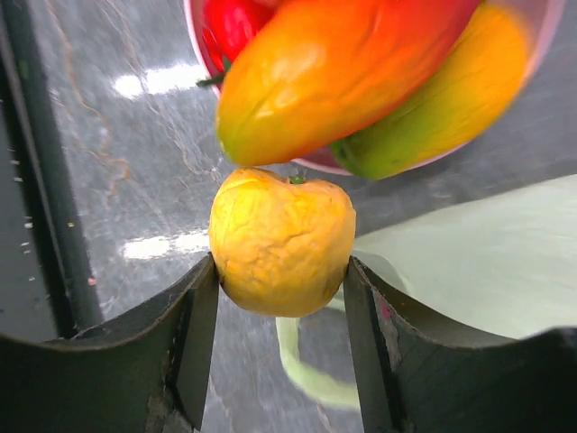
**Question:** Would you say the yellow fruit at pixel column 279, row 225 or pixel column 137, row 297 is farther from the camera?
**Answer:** pixel column 137, row 297

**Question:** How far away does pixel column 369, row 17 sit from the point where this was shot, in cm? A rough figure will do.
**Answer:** 10 centimetres

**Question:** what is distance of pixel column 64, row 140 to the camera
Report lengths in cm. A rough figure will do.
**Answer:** 24 centimetres

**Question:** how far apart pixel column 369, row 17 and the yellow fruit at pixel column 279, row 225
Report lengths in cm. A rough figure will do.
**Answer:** 7 centimetres

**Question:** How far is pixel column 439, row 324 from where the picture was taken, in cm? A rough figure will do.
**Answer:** 8 centimetres

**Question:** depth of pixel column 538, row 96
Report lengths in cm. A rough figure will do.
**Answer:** 22 centimetres

